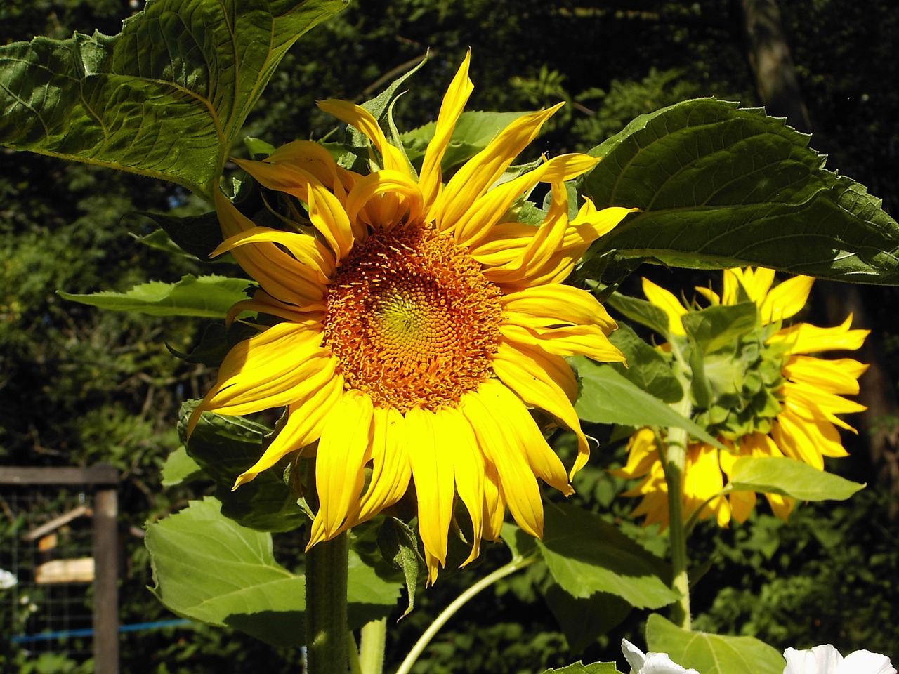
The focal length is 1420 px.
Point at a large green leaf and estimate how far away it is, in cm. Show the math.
Pixel: (244, 578)
Edge pixels: (147, 547), (387, 613)
Size in the image = √((387 - 147)² + (613 - 547)²) = 249 px
Actual size ≈ 12.6 cm
Depth = focal length · actual size / size in the image = 1420 · 12.6 / 249 = 71.9 cm
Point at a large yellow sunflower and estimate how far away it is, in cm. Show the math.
Pixel: (416, 326)
Edge pixels: (430, 580), (466, 56)
Size in the image = √((466 - 430)² + (580 - 56)²) = 525 px
Actual size ≈ 22.0 cm
Depth = focal length · actual size / size in the image = 1420 · 22.0 / 525 = 59.5 cm
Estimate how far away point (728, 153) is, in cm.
60.8
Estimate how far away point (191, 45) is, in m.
0.536
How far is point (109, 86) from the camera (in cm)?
53.0
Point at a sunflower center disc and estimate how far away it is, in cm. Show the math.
Pixel: (413, 320)
Edge pixels: (375, 232), (449, 404)
Size in the image = √((449 - 375)² + (404 - 232)²) = 187 px
Actual size ≈ 8.1 cm
Depth = focal length · actual size / size in the image = 1420 · 8.1 / 187 = 61.5 cm
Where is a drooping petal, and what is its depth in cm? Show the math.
Pixel: (430, 483)
Edge pixels: (421, 409), (436, 578)
Size in the image = √((436 - 421)² + (578 - 409)²) = 170 px
Actual size ≈ 6.9 cm
Depth = focal length · actual size / size in the image = 1420 · 6.9 / 170 = 57.6 cm
